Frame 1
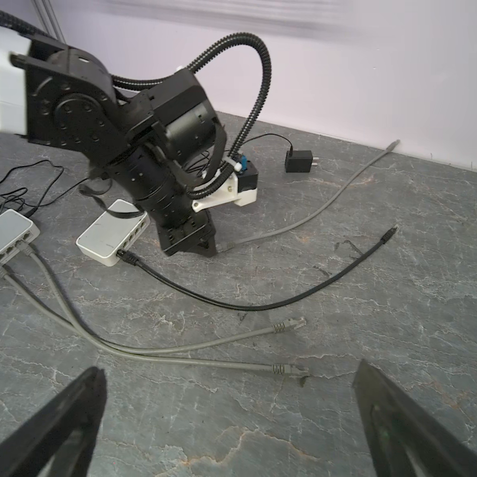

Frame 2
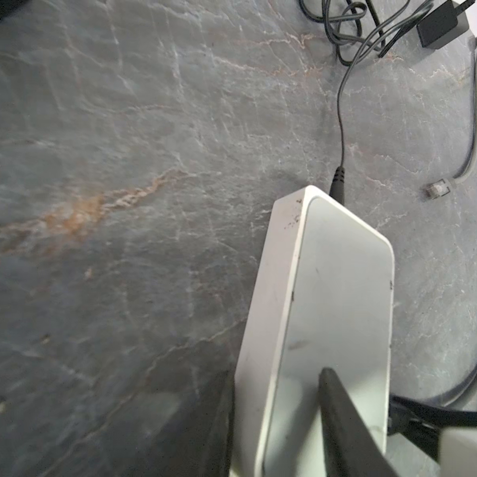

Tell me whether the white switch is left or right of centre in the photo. Right
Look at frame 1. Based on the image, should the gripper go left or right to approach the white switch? Left
